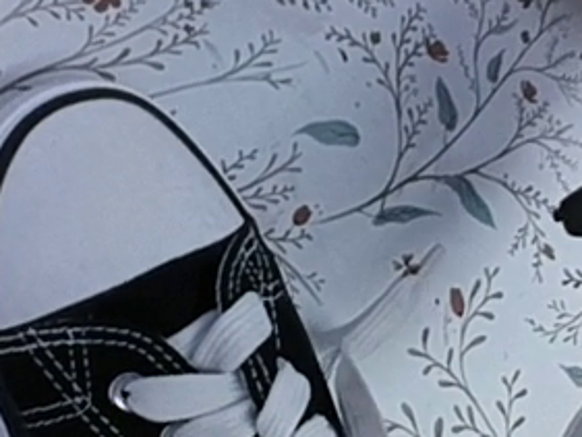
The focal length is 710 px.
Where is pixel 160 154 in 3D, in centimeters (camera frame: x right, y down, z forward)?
(-3.3, -1.6, 17.4)

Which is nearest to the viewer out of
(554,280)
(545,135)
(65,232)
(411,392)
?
(65,232)

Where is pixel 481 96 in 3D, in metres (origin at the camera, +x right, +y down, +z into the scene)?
(0.083, -0.053, 0.297)

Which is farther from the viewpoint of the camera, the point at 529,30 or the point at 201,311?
the point at 529,30

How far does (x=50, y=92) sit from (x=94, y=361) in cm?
6.6

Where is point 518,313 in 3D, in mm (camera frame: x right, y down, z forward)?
(91, 39, 273)

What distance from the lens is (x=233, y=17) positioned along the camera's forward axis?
0.24 metres

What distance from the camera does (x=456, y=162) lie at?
27.9 cm

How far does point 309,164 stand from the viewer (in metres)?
0.24

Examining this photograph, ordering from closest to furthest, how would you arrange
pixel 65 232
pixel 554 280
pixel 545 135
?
pixel 65 232, pixel 554 280, pixel 545 135

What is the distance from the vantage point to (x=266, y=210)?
0.759ft

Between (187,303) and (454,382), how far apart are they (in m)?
0.12

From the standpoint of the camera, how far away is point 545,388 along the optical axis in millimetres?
270

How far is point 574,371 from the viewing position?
0.28 meters

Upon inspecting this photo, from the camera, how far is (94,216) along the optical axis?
6.36 inches

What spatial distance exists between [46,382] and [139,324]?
26mm

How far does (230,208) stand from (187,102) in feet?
0.19

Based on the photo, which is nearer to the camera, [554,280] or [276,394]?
[276,394]

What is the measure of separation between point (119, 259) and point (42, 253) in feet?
0.06

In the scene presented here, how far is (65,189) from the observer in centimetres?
16.1

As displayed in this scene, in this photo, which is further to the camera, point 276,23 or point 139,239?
point 276,23

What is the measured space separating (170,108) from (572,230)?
0.13 meters

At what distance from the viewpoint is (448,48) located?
0.29 meters
